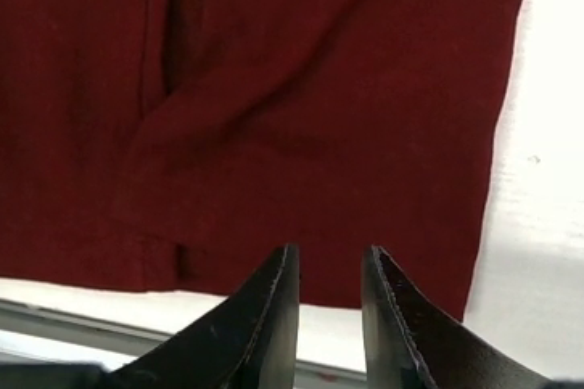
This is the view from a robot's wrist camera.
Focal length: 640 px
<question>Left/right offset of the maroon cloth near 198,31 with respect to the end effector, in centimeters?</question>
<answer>left: 4.6</answer>
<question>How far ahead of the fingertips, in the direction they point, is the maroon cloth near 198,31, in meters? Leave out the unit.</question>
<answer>0.101</answer>
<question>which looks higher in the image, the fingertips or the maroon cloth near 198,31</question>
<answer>the maroon cloth near 198,31</answer>
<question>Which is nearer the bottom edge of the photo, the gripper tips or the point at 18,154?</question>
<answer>the gripper tips</answer>
